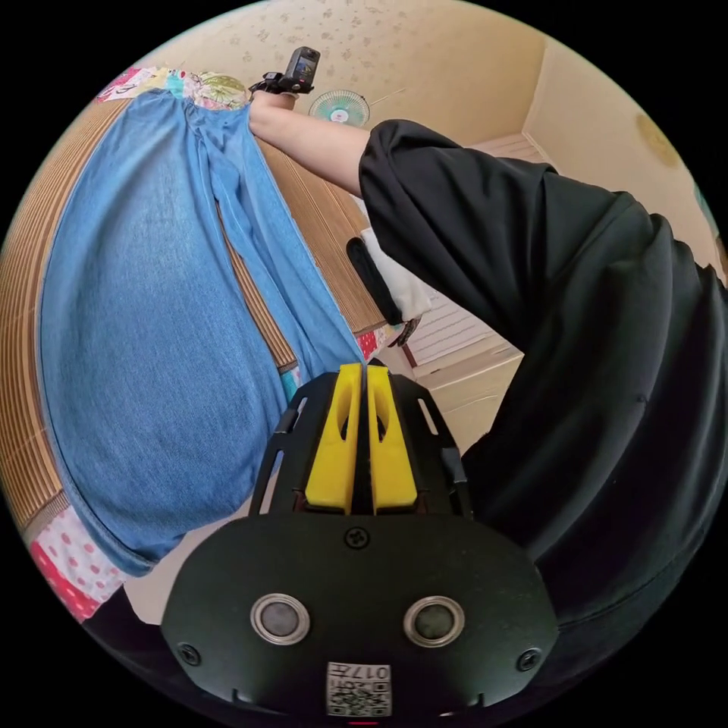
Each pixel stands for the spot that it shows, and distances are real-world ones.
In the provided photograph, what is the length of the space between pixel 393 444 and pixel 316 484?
3.2 cm

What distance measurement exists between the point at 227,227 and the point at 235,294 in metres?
0.143

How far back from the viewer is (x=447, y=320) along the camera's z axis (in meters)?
2.428

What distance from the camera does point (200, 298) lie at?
6.81 inches

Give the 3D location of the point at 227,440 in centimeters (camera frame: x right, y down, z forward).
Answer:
(-12.6, 6.3, 16.5)

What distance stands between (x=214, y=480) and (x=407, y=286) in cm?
71.1

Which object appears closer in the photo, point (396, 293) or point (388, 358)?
point (396, 293)

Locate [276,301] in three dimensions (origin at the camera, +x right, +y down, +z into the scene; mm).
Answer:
(-124, -96, 272)

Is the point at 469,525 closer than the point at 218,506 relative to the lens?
Yes

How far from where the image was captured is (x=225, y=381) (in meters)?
0.174

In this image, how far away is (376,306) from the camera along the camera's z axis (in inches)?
26.73

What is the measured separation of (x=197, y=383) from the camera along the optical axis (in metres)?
0.150

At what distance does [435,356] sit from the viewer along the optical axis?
272.7 centimetres

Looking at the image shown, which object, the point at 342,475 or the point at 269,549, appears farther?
the point at 342,475

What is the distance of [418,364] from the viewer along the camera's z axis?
9.372ft

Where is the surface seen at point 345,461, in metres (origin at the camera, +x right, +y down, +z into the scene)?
(-0.007, 0.032, 0.072)

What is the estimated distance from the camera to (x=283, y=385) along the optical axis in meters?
0.247

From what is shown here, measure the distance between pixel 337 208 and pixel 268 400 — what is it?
2.873 feet

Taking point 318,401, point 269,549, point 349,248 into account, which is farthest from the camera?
point 349,248

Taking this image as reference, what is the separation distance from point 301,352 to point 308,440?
8.72 inches

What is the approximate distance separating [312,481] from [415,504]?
0.035m

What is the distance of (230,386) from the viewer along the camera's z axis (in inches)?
6.99

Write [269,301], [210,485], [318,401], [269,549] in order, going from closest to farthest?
1. [269,549]
2. [318,401]
3. [210,485]
4. [269,301]
